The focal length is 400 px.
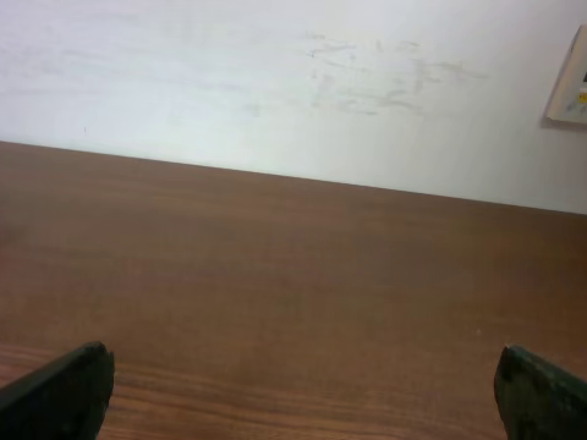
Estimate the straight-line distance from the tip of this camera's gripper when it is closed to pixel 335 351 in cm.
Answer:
24.7

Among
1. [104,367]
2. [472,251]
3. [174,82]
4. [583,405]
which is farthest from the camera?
[174,82]

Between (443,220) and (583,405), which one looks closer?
(583,405)

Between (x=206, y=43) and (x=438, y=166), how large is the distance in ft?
1.275

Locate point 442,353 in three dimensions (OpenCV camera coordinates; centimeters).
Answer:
(12.8, 11.5, 33.7)

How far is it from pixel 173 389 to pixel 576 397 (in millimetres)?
269

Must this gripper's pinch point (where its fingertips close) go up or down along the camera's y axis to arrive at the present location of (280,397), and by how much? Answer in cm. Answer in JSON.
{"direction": "down", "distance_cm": 9.3}

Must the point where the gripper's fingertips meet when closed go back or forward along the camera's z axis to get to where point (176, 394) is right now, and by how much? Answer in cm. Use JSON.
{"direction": "forward", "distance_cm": 18.4}

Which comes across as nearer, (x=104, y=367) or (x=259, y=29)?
(x=104, y=367)

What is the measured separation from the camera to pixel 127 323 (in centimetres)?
33.3

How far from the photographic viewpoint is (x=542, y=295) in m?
0.427

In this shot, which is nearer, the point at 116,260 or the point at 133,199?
the point at 116,260

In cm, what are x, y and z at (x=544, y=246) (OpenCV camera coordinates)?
(34.0, 3.6, 52.6)

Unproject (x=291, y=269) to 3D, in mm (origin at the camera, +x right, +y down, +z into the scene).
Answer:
(-2, 52, 422)

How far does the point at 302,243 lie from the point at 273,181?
0.581 feet

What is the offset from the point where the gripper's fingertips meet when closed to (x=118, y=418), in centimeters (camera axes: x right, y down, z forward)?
(-11.6, 9.5, 16.4)

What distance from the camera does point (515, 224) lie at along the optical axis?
0.577 m

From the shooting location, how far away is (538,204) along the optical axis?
0.632 metres

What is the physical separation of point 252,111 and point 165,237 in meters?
0.246

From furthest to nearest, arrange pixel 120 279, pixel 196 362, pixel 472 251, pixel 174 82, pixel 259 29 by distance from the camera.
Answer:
pixel 174 82
pixel 259 29
pixel 472 251
pixel 120 279
pixel 196 362

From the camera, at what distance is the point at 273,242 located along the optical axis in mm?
464

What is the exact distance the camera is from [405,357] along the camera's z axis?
0.329 meters

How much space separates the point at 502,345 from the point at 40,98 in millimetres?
694

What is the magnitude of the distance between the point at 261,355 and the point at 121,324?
0.119m

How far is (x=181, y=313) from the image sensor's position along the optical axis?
349 mm

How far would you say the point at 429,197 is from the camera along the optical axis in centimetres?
62.9

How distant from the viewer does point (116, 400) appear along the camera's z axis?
27.1cm
